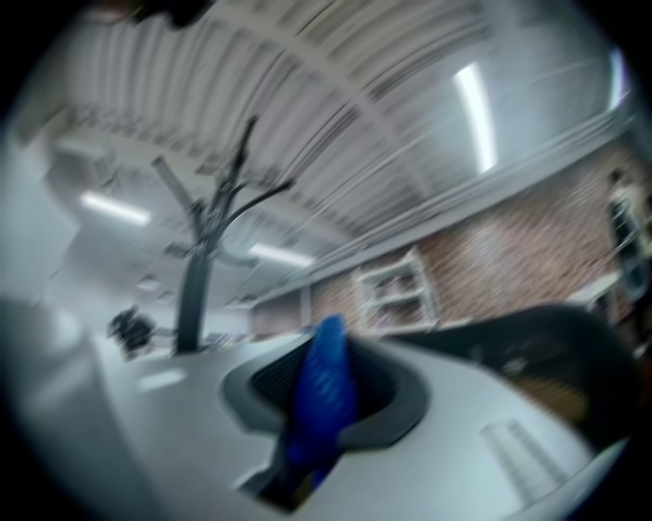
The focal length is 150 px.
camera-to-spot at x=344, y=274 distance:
3.50m
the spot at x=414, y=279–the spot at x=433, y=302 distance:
0.47m
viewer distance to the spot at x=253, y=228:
2.84m
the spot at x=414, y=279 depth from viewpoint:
2.31m
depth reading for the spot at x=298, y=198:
2.29m
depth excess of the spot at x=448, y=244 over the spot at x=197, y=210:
1.83m
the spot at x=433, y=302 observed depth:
2.00m
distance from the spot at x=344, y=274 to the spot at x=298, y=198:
1.97m
